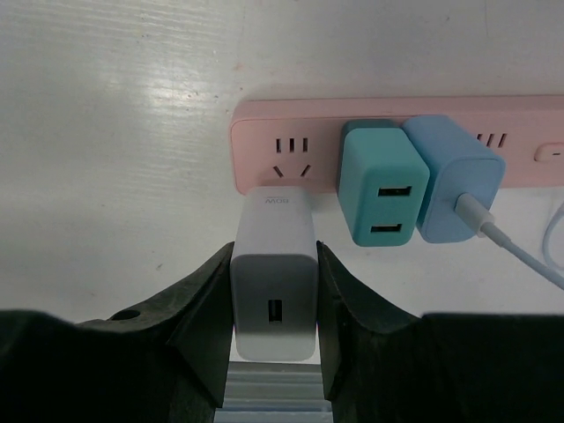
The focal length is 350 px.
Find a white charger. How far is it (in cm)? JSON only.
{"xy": [275, 268], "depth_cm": 11.8}
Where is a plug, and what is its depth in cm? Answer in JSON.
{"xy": [384, 174], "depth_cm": 13.0}
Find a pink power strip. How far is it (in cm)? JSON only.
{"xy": [285, 140], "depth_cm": 16.3}
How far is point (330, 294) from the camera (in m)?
0.092
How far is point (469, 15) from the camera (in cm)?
16.4
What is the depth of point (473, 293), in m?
0.276
